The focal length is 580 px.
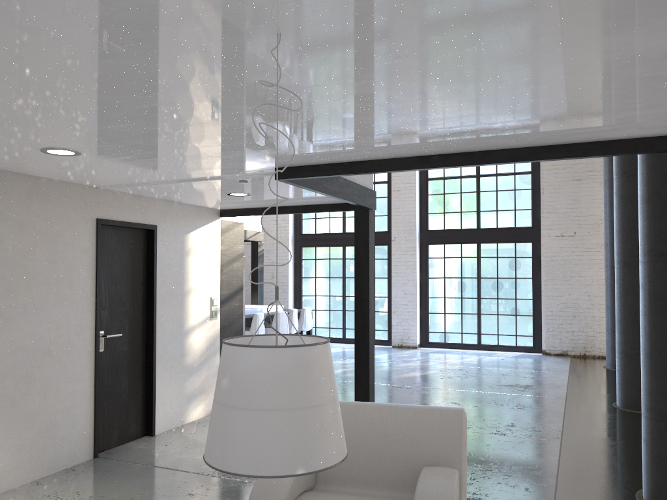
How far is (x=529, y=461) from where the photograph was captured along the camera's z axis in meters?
4.75

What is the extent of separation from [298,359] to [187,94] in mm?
1343

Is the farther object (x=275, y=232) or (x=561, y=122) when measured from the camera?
(x=275, y=232)

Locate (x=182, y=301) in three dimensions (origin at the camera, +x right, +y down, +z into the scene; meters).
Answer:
(-1.55, 0.43, 5.95)

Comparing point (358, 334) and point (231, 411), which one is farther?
point (358, 334)

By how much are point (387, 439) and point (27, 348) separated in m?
2.80

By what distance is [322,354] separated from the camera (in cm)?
168

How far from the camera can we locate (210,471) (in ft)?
14.8

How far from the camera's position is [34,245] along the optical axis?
14.3ft

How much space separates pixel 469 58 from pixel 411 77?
10.4 inches

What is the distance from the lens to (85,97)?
244 centimetres

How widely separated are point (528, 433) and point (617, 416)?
4.42 ft

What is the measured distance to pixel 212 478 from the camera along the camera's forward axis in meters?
4.35

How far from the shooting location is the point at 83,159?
3732 millimetres

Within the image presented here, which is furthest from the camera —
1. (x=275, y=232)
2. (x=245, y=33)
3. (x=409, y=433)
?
(x=275, y=232)

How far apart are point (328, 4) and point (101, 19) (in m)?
0.67

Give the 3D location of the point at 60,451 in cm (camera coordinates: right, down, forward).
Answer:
(-214, 151, 453)

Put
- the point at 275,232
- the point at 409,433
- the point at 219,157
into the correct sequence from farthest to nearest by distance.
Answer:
the point at 275,232, the point at 219,157, the point at 409,433

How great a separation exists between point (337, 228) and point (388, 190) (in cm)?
148

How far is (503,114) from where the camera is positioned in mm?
2693

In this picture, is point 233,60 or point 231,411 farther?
point 233,60

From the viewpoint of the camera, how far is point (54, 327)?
4.49 m

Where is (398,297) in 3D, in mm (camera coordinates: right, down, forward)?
(1381, 816, 12310)
